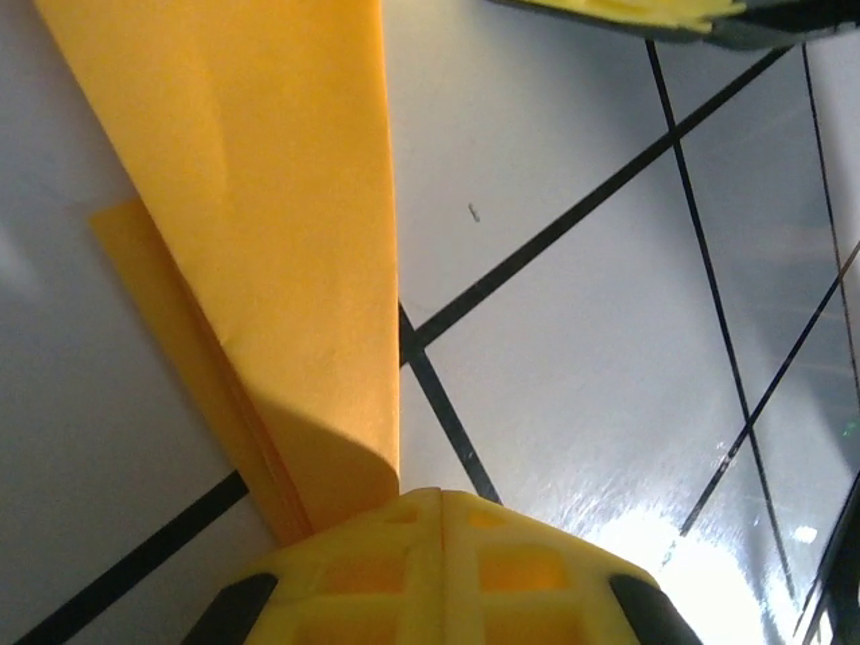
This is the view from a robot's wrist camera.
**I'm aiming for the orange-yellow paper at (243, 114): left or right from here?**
left

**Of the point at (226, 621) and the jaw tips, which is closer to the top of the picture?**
the jaw tips

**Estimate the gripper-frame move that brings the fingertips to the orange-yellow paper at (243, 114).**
2.6 cm to the left, 6.6 cm up, 0.7 cm forward

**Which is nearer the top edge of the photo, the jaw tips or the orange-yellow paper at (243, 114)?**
the orange-yellow paper at (243, 114)

